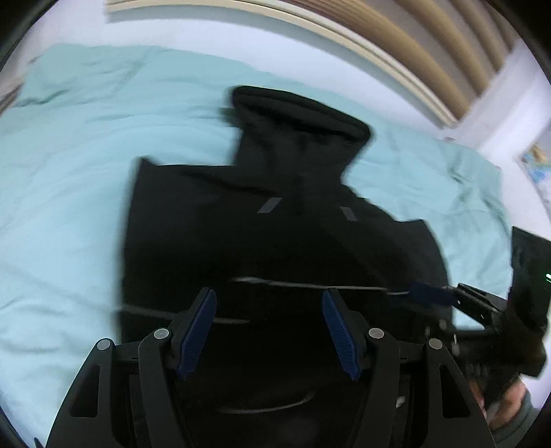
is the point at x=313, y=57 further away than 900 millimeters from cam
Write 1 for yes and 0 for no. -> 0
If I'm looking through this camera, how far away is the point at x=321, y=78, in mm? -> Close to 559 millimeters.
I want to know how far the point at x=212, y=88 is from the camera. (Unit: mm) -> About 401 millimeters.
